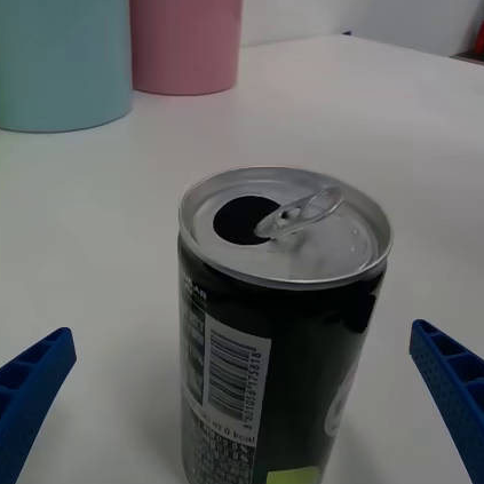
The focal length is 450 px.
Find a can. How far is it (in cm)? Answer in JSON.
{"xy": [280, 334], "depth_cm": 9.7}
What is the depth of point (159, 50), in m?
0.478
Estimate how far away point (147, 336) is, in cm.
20.6
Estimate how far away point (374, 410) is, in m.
0.181
